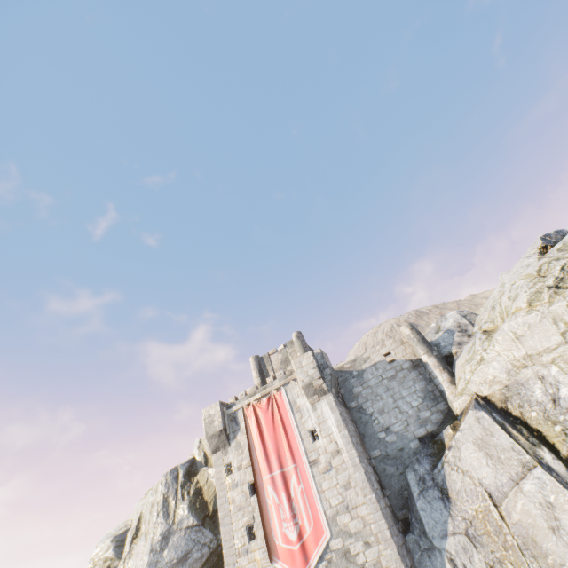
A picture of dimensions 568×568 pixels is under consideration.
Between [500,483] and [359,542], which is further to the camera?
[359,542]

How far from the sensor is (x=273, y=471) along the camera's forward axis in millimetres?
16203

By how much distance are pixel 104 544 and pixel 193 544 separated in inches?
461

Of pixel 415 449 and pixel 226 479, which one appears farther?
pixel 226 479

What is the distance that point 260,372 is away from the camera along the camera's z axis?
25922mm

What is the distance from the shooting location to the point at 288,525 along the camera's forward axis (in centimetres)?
1454

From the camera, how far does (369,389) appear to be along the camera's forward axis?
1917 cm

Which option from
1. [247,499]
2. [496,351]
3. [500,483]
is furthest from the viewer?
[247,499]

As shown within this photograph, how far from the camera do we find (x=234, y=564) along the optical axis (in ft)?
49.0

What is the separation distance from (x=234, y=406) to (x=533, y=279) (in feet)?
63.3

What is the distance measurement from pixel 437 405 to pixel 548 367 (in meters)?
6.07

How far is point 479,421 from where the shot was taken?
1367cm

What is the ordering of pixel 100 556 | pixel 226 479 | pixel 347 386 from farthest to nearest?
pixel 100 556, pixel 347 386, pixel 226 479

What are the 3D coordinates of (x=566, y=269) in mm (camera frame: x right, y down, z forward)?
(13958, -723, 14023)

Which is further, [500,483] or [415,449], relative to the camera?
[415,449]

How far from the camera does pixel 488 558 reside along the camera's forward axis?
1126 cm

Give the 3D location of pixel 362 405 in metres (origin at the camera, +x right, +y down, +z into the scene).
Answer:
(5.22, 8.04, 18.86)

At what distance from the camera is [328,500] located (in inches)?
572

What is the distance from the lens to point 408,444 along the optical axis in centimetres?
1666

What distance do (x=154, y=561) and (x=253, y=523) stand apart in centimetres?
709

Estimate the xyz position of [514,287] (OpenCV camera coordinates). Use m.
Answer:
(12.86, 0.17, 15.86)

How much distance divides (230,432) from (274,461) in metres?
3.89

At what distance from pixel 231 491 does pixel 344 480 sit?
23.2ft
